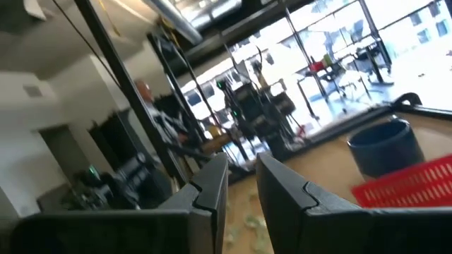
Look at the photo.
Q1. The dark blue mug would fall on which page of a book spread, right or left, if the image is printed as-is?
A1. right

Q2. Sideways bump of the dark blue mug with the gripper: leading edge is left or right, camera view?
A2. right

